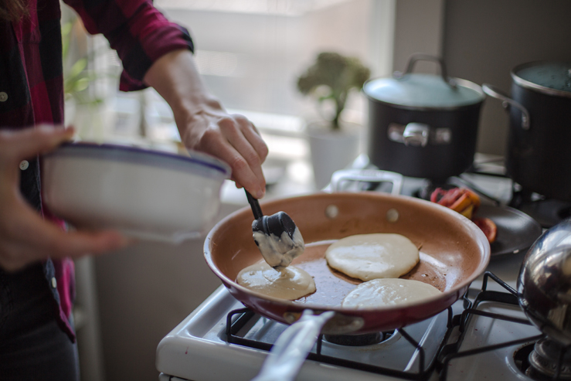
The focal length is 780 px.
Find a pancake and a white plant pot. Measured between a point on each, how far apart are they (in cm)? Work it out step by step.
Pancake: pixel (388, 294), depth ≈ 94.7 cm
White plant pot: pixel (331, 149), depth ≈ 152.8 cm
Gap in the image plane ≈ 20.8 cm
Depth gap = 152.8 - 94.7 = 58.1 cm
Distance = √(gap in the image plane² + depth gap²) = √(20.8² + 58.1²) = 61.7 cm
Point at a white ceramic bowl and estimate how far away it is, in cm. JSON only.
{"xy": [133, 189], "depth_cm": 72.9}
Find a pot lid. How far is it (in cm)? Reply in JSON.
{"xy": [423, 92], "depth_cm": 122.5}
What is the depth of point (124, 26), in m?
1.11
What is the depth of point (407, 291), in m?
0.95
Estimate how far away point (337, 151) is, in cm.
153.0
